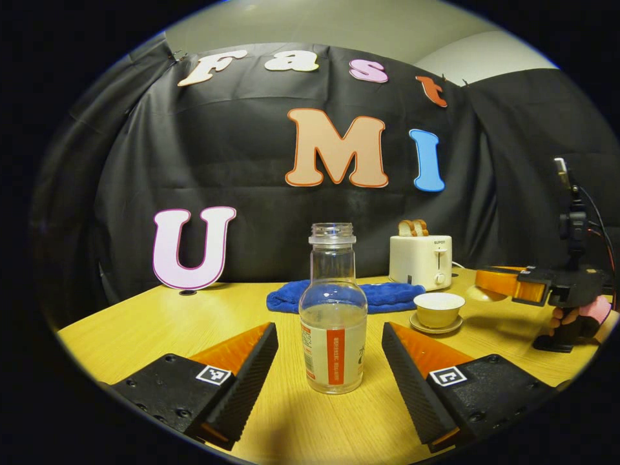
How far off is the teacup at pixel (439, 308) from whoever took this picture? Answer in centimetres. Return JSON.
Answer: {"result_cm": 25.0}
Tell me the distance from the viewpoint to the white toaster at pixel (422, 261). Answer in centimetres. Return JSON.
Answer: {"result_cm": 43.8}
Which is farther out, the folded blue cloth at pixel (384, 296) or pixel (167, 190)? Return JSON.
Answer: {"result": "pixel (167, 190)"}
What is the distance between the camera and pixel (289, 370)? Answer in centimetres. Return JSON.
Answer: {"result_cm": 19.6}
depth from camera for pixel (433, 108)
Answer in centimetres. Return JSON.
Answer: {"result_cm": 65.9}
Could you work out the distance between the folded blue cloth at pixel (384, 296) and the white toaster at pixel (422, 261)? Answer in centimetres. Return JSON.
Answer: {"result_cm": 15.0}
Which sits closer to the camera, pixel (457, 163) or pixel (290, 360), in this frame? Return JSON.
Answer: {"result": "pixel (290, 360)"}
Am I right that pixel (445, 322) is closer to the camera than pixel (181, 223), or not? Return JSON.
Answer: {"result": true}
